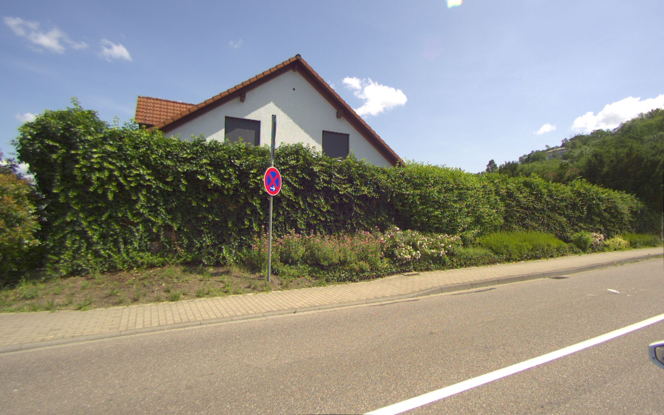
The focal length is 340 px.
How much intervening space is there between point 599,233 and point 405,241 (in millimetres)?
11814

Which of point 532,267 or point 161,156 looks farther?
point 532,267

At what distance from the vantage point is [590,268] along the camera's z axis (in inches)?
412

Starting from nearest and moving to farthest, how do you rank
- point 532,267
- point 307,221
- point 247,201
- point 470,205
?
1. point 247,201
2. point 307,221
3. point 532,267
4. point 470,205

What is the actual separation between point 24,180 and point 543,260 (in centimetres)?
1399

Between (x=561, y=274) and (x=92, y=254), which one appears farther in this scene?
(x=561, y=274)

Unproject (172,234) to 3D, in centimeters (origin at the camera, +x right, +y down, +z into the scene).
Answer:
(-367, 53, 772)

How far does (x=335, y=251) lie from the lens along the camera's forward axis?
8388 mm

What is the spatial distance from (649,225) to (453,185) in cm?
1862

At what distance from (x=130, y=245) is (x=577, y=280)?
34.3 ft

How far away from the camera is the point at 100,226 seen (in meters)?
7.01

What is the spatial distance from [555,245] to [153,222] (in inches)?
556

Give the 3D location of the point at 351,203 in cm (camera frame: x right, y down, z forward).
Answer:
(51, -17, 986)

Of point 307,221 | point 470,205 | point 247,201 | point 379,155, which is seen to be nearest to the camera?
point 247,201

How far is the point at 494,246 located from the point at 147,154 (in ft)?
33.7

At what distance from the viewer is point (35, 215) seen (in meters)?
6.82

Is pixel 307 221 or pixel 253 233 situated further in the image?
pixel 307 221

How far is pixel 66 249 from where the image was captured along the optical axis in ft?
21.8

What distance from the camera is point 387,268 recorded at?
878 cm

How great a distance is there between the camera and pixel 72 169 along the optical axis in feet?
21.6

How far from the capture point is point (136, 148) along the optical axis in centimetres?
711

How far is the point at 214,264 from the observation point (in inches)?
317

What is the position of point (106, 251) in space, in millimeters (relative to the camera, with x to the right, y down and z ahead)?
(-4728, 826, 7055)
